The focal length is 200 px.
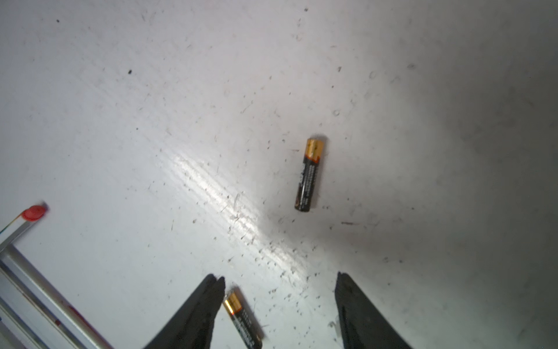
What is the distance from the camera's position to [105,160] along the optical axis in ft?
0.49

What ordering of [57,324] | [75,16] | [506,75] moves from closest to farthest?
[506,75]
[75,16]
[57,324]

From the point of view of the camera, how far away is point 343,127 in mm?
124

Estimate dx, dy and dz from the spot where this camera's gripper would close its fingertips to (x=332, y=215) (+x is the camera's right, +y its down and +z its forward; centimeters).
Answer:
(3.7, -2.3, 3.5)

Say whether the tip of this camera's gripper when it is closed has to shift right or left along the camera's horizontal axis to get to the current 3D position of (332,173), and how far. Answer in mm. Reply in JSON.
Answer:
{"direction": "right", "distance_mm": 36}

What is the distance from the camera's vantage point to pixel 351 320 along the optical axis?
0.254 feet

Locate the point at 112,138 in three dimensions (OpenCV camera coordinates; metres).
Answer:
(-0.124, -0.023, 0.146)

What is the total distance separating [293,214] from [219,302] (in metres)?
0.06

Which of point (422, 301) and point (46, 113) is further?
point (46, 113)

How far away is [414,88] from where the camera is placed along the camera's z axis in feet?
0.38

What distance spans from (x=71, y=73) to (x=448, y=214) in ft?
0.91

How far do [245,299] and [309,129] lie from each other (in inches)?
4.81

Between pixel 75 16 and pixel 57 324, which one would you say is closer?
pixel 75 16

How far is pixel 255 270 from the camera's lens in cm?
14.0

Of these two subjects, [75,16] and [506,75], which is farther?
[75,16]

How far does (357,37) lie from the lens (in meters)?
0.12

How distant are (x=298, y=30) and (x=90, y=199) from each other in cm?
19.3

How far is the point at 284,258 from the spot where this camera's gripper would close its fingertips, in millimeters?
43

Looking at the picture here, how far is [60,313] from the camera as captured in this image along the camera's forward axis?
168mm

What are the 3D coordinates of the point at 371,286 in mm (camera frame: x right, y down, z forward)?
(62, 72, 130)

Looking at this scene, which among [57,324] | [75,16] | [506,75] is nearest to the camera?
[506,75]

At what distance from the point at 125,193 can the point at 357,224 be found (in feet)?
0.56

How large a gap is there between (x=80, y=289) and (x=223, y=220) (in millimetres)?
142

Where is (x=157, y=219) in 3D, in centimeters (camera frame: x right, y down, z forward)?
(-9.1, 3.4, 14.7)

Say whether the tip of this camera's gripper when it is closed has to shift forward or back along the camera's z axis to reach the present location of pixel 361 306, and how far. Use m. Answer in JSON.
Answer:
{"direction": "back", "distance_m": 0.023}

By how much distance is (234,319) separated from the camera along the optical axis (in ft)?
0.47

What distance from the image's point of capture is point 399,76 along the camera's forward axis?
0.383 feet
